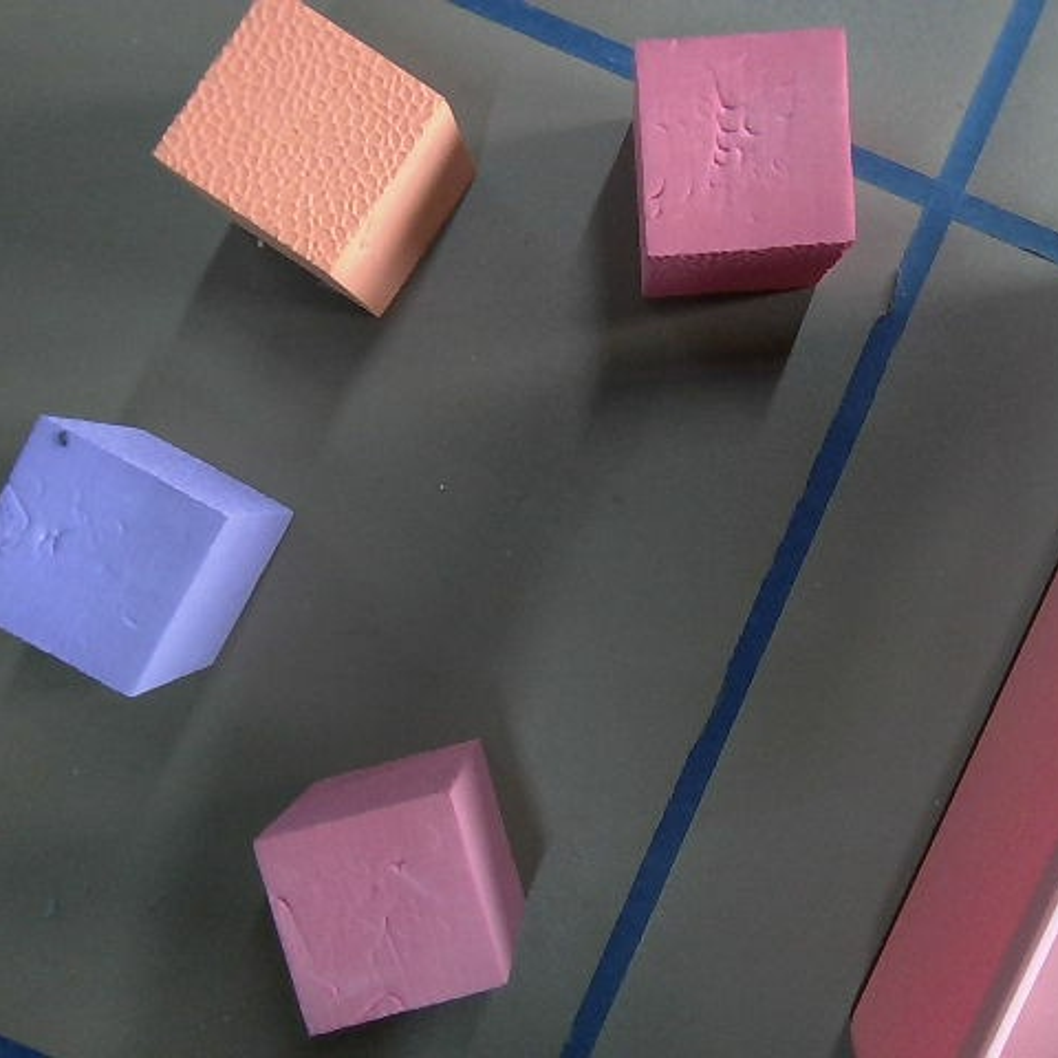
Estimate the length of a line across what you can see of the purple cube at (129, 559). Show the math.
Real size ≈ 7.8 cm
Edges: (2, 491), (237, 618)
Size in the image = √((237 − 2)² + (618 − 491)²) = 267 px
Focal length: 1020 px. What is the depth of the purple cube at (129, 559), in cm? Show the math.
Distance from the camera = focal length × real size / size in the image = 1020 × 7.8 / 267 = 29.8 cm
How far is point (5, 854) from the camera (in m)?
0.35
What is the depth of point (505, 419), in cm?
34.4
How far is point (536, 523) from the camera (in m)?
0.34
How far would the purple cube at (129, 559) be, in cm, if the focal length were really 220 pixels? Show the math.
Distance from the camera = focal length × real size / size in the image = 220 × 7.8 / 267 = 6.4 cm
